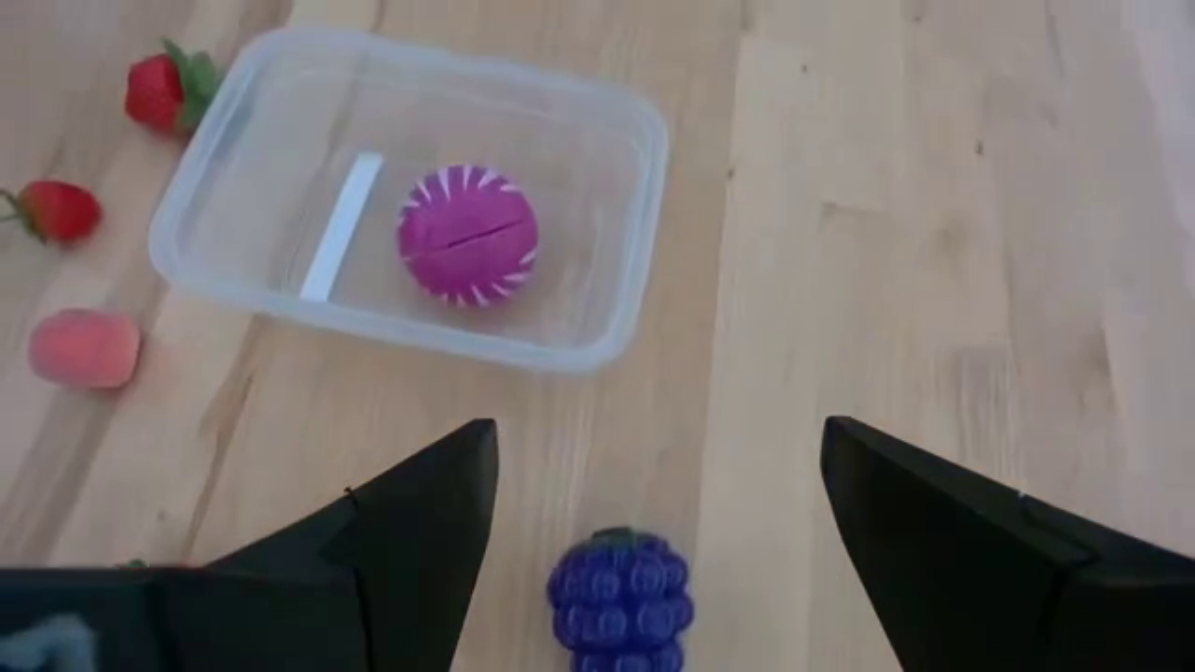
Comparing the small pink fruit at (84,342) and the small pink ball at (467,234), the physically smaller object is the small pink fruit.
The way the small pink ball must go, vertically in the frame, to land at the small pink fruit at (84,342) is down.
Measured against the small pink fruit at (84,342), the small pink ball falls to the right in the image.
